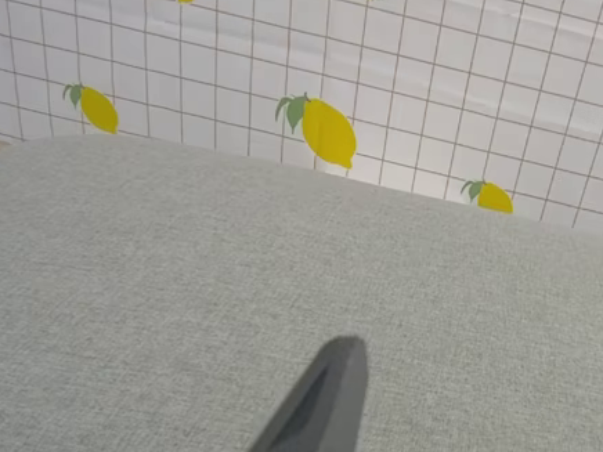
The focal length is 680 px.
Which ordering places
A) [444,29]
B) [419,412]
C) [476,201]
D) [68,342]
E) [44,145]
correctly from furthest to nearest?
1. [476,201]
2. [444,29]
3. [44,145]
4. [68,342]
5. [419,412]

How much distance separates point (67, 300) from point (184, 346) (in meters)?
0.06

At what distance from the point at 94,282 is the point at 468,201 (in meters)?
0.72

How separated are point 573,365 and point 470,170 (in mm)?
689

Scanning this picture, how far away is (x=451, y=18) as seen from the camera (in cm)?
88.1

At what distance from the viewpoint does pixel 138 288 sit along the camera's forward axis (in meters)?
0.34

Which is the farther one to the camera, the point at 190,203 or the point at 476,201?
the point at 476,201

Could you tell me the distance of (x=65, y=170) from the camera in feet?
1.53

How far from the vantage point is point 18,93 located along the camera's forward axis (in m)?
1.13

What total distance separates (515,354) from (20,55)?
97.5 cm

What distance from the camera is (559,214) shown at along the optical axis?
92.4cm

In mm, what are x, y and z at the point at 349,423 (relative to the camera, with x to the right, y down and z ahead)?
(6, 28, 94)

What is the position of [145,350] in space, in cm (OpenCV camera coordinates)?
(-6.2, 5.1, 29.5)

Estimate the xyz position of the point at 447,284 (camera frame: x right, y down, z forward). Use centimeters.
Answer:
(7.6, 3.0, 35.3)

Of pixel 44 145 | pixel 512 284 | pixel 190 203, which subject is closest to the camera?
pixel 512 284

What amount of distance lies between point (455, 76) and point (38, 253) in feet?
2.20

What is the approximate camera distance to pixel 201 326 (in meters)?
0.31

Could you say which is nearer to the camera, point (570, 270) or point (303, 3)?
point (570, 270)

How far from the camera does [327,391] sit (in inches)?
3.69

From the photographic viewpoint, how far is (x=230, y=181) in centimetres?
45.9

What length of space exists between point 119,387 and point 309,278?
0.11m

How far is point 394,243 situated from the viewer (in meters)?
0.39

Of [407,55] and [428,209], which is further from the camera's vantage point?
[407,55]
